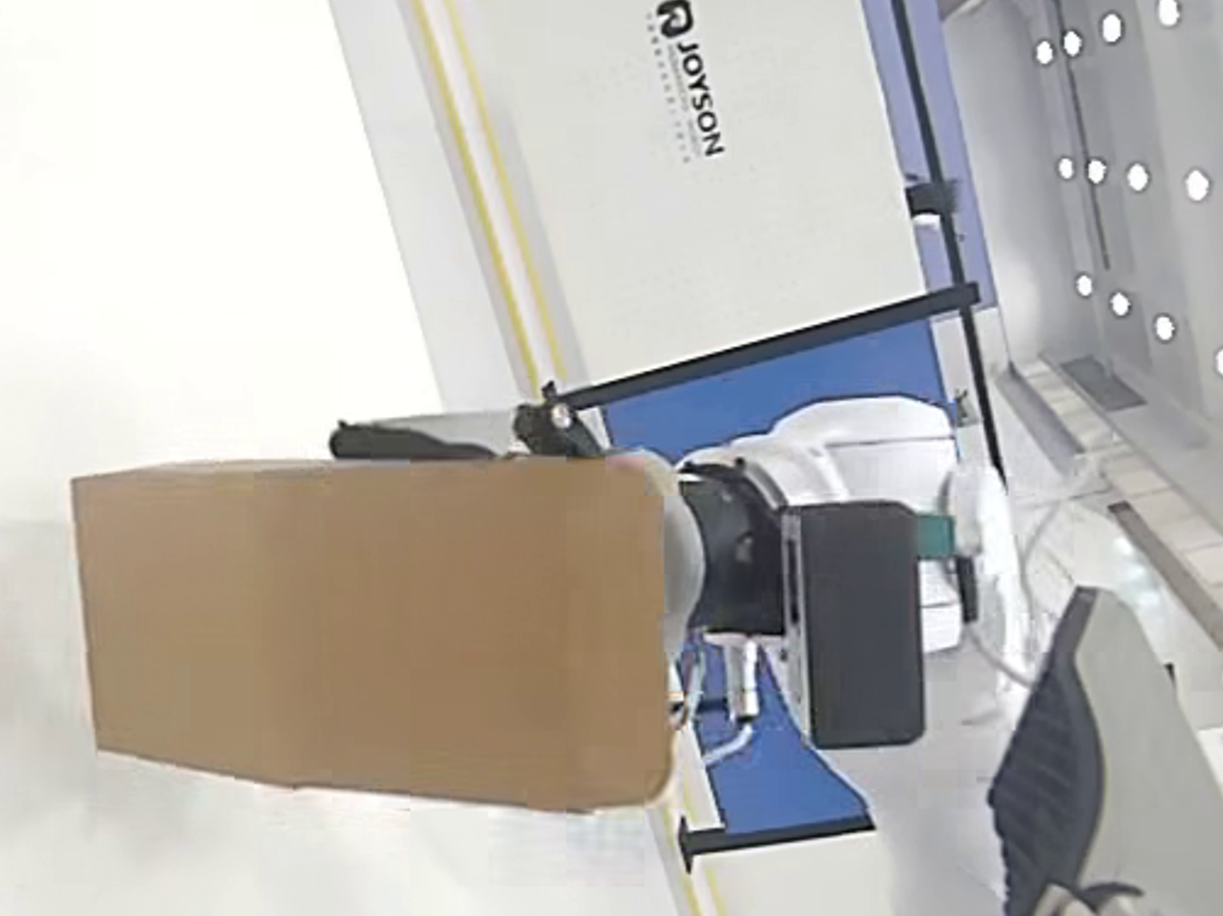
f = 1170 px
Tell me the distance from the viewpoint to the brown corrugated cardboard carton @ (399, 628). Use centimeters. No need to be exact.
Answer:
29 centimeters
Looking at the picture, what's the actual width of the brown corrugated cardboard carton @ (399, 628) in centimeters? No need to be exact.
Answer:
8 centimeters
